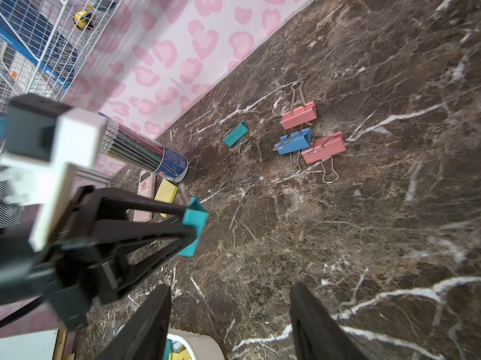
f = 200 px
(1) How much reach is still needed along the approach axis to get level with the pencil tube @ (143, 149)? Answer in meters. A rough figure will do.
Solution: ~0.34 meters.
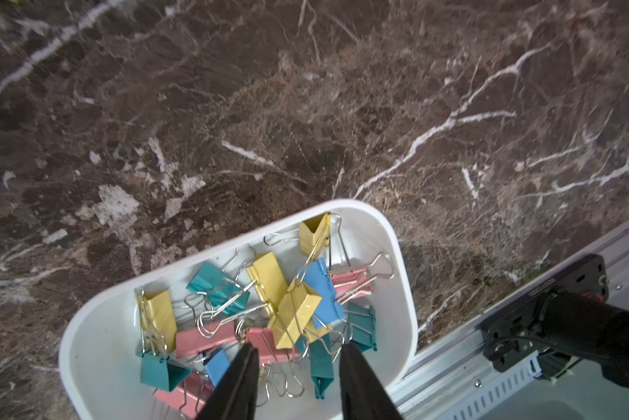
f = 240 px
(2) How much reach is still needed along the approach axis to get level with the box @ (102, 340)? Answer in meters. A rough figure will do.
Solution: ~0.06 meters.
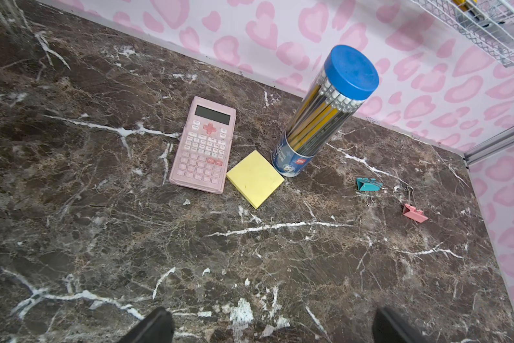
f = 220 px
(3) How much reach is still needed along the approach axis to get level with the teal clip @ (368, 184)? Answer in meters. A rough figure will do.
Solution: ~0.36 meters.
